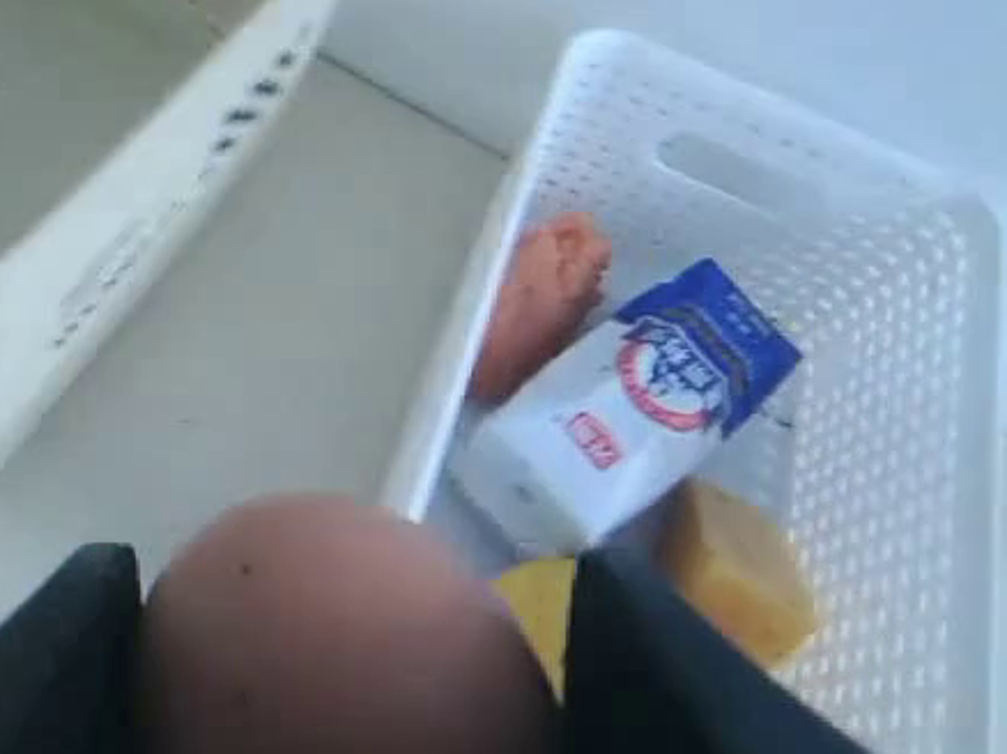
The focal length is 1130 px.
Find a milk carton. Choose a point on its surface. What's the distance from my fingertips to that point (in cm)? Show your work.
Where the fingertips would meet: pixel (364, 632), depth: about 12.0 cm
Milk carton: pixel (633, 408), depth: about 32.7 cm
Forward = object depth - fingertip depth = 32.7 - 12.0 = 20.7 cm
Right of the fingertips: about 8.0 cm
Down from the fingertips: about -0.7 cm
Straight-line distance = sqrt(forward^2 + right^2 + down^2) = sqrt(20.7^2 + 8.0^2 + (-0.7)^2) = 22.2 cm
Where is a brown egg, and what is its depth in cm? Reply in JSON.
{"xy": [348, 727], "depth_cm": 9.2}
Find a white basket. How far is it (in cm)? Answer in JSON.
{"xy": [906, 495], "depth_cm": 32.1}
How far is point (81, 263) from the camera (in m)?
0.243
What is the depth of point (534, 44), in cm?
38.1
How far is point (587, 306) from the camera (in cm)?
37.3
